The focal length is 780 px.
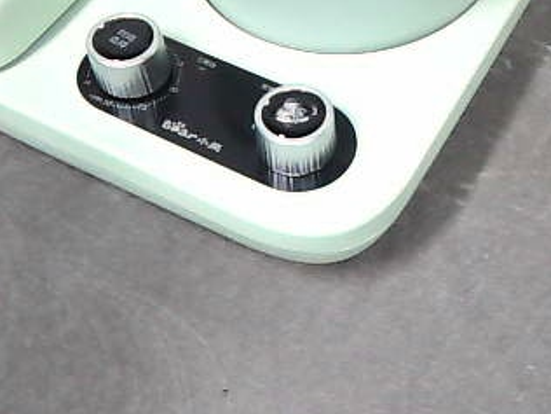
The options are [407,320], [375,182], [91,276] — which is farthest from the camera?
[91,276]

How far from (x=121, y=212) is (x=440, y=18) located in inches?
6.98

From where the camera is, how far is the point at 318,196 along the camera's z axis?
32.2 centimetres

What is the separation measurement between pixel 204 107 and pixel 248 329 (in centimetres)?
10.0

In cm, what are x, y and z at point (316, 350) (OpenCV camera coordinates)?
(1.8, 6.3, 34.3)

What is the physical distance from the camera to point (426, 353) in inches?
13.34

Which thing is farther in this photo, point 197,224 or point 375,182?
point 197,224

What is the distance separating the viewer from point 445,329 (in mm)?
345

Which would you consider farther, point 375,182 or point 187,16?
point 187,16

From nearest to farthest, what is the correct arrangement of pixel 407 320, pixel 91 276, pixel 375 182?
pixel 375 182, pixel 407 320, pixel 91 276

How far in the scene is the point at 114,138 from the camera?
0.345 meters

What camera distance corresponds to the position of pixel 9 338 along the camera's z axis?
356 mm

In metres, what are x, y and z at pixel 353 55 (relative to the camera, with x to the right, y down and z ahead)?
(0.036, -0.069, 0.367)

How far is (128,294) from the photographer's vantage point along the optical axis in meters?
0.365

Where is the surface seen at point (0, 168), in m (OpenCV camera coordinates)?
(-0.140, -0.019, 0.412)

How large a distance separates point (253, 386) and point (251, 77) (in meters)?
0.137

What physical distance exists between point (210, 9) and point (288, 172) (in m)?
0.108

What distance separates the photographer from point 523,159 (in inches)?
15.58

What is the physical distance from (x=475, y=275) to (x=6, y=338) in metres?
0.216

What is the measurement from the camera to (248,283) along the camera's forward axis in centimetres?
36.4

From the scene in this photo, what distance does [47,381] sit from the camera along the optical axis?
0.342 metres

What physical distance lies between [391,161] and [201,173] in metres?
0.080

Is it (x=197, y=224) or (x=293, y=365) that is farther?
(x=197, y=224)
